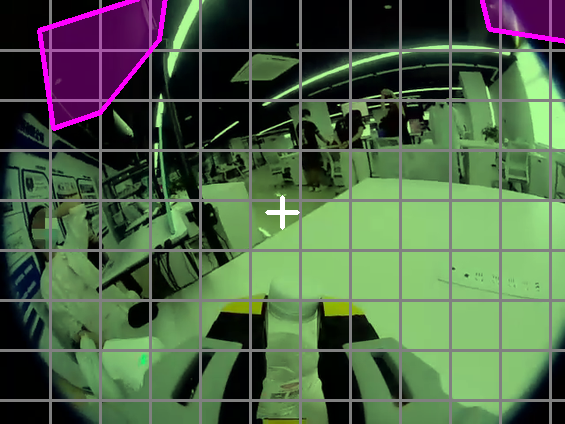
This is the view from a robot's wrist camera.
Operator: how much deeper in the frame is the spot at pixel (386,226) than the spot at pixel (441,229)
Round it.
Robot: Close to 9 cm.
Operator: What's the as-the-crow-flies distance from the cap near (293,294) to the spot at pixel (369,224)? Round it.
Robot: Around 43 cm.
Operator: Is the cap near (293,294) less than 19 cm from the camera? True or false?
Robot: true
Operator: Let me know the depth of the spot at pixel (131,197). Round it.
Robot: Close to 278 cm.
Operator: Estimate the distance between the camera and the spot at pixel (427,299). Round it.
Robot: 21 cm, roughly.
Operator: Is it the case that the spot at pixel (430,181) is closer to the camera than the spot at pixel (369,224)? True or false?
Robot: false
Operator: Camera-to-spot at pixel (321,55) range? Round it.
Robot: It's roughly 252 cm from the lens.
